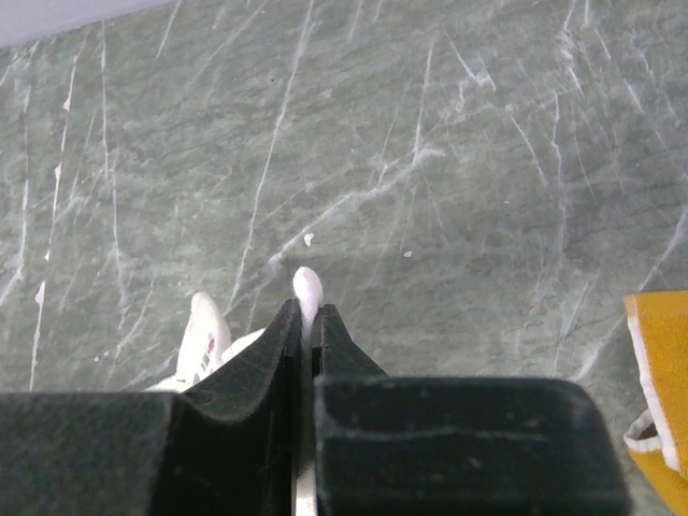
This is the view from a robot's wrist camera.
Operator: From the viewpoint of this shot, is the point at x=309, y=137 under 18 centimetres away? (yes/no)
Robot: No.
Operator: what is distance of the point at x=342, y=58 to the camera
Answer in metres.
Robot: Approx. 0.38 metres.
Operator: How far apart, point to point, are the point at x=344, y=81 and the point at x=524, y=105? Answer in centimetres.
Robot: Approx. 14 centimetres.
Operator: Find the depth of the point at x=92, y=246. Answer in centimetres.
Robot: Approx. 41 centimetres.
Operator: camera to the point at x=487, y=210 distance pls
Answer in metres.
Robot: Approx. 0.32 metres.
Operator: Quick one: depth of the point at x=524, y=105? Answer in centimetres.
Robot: Approx. 33 centimetres.
